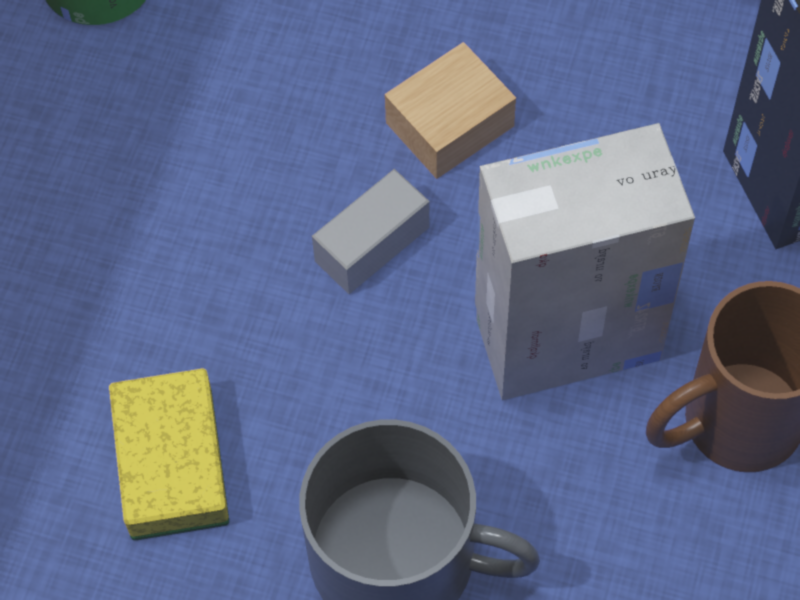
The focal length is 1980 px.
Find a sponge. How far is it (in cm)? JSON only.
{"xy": [168, 454], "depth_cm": 110.0}
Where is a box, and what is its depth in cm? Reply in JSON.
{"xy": [579, 259], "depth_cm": 100.4}
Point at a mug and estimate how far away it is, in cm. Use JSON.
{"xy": [730, 407], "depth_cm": 105.5}
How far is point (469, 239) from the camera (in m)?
1.190
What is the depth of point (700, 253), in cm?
118.3
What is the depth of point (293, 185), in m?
1.208
